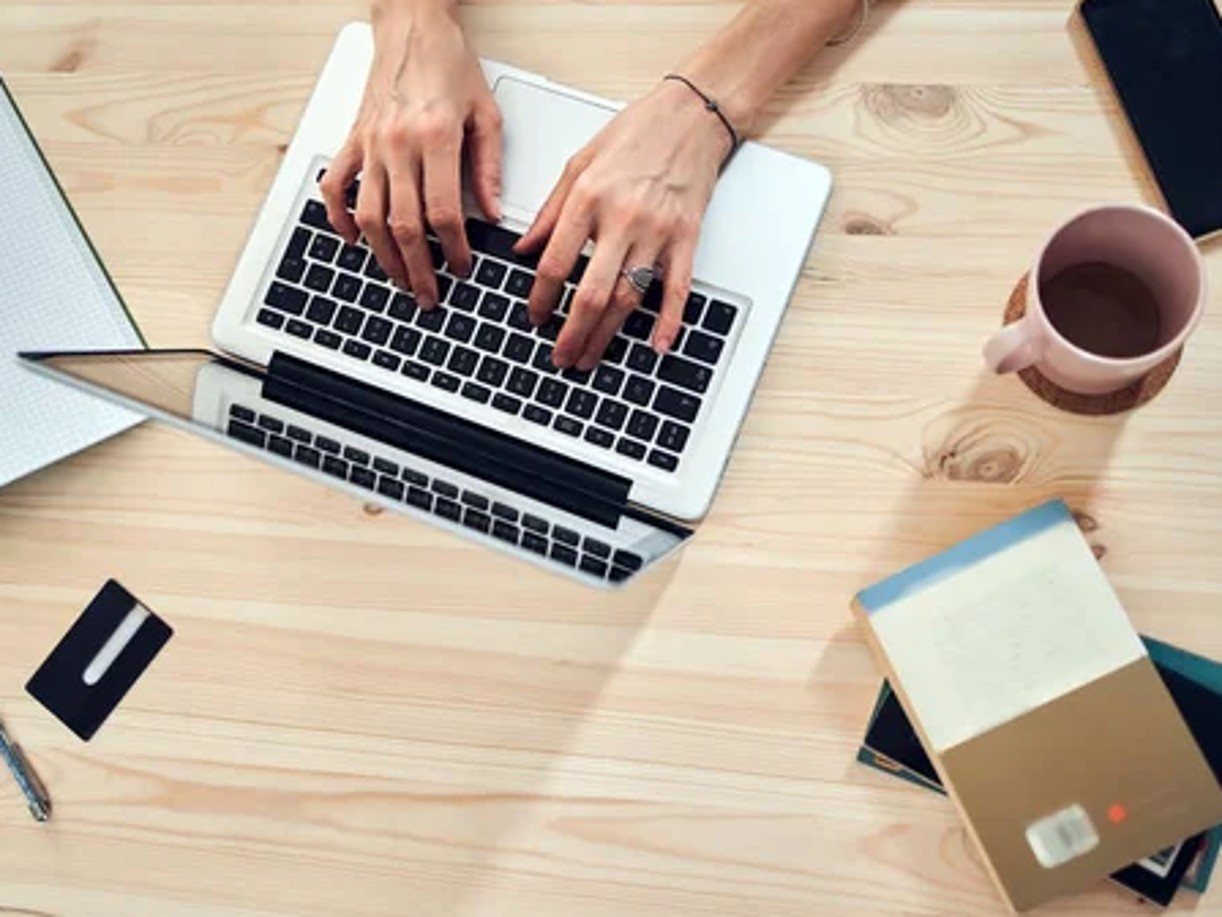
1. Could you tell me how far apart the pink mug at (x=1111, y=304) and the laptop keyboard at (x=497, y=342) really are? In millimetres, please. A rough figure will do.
347 millimetres.
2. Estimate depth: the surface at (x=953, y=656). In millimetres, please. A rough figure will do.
850 millimetres.
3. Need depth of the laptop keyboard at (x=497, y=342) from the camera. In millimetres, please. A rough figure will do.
908 millimetres.
